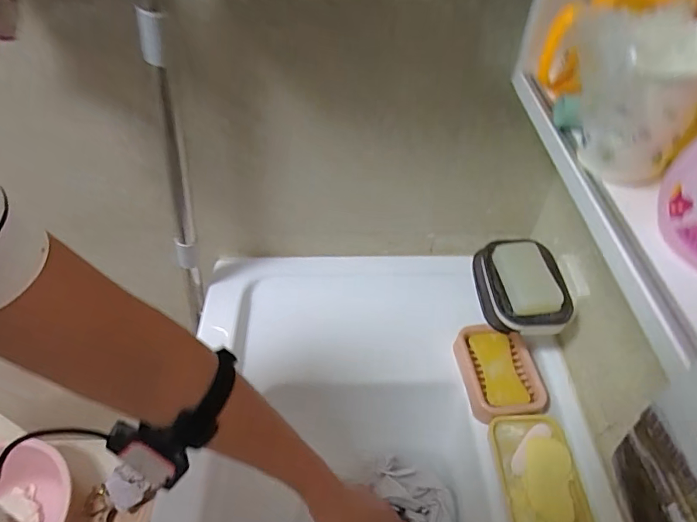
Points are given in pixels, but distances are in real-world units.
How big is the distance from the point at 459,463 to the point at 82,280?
1.652ft

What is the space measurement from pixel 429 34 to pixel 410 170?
0.154 meters

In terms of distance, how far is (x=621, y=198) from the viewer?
308mm

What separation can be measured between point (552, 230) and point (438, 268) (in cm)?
17.5

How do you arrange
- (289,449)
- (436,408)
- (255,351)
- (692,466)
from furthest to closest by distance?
1. (255,351)
2. (436,408)
3. (289,449)
4. (692,466)

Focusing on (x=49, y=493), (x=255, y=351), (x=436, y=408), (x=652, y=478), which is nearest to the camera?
(x=652, y=478)

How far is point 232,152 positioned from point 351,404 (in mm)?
363

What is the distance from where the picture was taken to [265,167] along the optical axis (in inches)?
22.38

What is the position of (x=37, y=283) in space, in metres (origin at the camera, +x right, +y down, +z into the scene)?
(-0.199, 0.014, 0.281)

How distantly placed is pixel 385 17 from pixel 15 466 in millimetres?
1334

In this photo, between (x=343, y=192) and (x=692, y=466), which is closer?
(x=692, y=466)

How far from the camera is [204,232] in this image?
670mm

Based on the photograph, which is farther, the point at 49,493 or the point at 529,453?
the point at 49,493

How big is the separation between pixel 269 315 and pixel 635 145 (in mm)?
496

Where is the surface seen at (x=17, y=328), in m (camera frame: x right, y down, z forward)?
(-0.212, 0.043, 0.279)

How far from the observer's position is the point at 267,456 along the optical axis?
1.340 ft

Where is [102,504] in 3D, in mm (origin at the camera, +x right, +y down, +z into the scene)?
(-624, 616, 1114)

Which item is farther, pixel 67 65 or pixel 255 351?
pixel 255 351

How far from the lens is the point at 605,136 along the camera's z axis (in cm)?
28.4

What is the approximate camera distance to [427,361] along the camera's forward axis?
0.640 meters

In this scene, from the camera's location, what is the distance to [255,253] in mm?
697

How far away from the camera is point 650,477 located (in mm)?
196

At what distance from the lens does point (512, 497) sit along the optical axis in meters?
0.473
